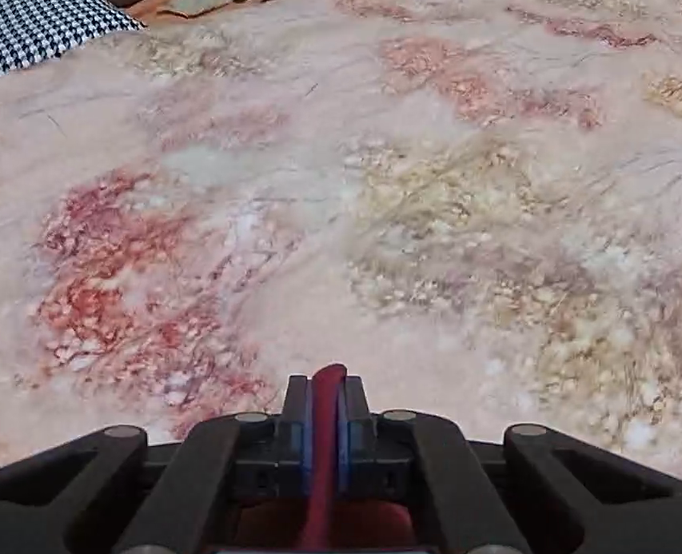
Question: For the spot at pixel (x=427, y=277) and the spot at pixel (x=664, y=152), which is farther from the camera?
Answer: the spot at pixel (x=664, y=152)

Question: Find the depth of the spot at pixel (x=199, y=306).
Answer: I'd say 280 mm.

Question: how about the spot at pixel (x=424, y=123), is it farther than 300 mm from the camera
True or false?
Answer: true

